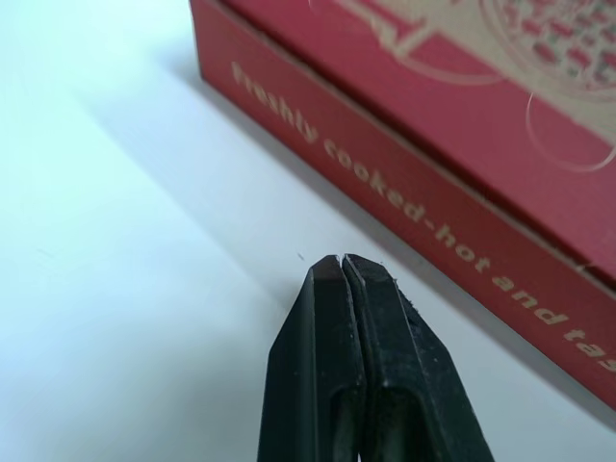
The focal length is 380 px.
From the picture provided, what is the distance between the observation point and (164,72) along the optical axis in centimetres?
15.6

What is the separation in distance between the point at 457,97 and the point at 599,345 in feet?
0.25

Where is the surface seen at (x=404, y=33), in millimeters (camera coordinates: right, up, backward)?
(28, 60, -112)

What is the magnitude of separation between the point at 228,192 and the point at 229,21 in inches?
2.13

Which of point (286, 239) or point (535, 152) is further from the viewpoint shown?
point (286, 239)

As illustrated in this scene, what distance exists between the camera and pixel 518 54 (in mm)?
114

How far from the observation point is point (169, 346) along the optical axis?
106 mm

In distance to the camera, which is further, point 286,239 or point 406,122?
point 286,239

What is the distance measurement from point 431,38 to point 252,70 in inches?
2.25

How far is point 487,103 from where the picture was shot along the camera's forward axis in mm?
103

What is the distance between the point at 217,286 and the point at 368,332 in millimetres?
66

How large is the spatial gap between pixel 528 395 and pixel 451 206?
2.65 inches

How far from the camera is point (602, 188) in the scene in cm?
9.5

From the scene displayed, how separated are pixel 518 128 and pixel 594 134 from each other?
2.3cm

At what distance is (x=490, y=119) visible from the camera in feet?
0.33

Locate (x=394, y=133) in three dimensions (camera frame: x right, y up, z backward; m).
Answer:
(0.023, 0.026, -0.101)

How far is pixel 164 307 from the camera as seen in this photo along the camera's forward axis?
0.11 meters

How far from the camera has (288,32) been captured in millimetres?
107

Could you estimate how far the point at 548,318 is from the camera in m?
0.11

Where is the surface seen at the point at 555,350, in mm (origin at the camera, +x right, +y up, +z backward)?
(76, -37, -116)

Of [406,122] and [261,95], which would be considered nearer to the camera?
[406,122]
